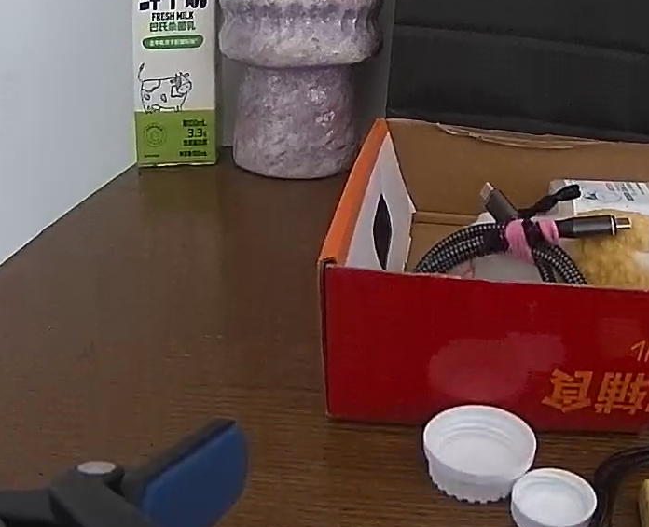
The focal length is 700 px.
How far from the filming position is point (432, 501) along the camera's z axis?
0.773 feet

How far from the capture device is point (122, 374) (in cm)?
31.0

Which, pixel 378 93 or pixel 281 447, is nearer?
pixel 281 447

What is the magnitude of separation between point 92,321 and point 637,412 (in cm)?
26.8

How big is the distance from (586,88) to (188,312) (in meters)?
0.325

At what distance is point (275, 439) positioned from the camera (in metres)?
0.269

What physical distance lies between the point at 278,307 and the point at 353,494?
0.472 feet

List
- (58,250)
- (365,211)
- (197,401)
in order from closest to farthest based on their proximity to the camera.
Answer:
(197,401) → (365,211) → (58,250)

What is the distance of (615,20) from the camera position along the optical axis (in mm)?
453

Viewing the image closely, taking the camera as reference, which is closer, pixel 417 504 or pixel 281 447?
pixel 417 504

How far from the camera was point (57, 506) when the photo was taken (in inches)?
3.52

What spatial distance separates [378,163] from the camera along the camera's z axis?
1.274 ft

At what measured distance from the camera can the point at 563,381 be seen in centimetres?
25.1

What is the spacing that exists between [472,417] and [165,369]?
143mm

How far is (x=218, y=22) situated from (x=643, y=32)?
0.334 meters

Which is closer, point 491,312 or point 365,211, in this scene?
point 491,312

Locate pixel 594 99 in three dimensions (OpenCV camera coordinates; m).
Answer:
(0.197, -0.123, 0.479)

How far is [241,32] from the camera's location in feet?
1.666

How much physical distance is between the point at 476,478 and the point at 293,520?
6.5 centimetres

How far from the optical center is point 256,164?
56.1 cm

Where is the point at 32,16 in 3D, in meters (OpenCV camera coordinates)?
(-0.321, -0.253, 0.663)

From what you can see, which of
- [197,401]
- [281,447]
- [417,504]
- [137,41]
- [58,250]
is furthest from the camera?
[137,41]

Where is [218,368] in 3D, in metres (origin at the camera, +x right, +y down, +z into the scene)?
(-0.049, 0.047, 0.314)
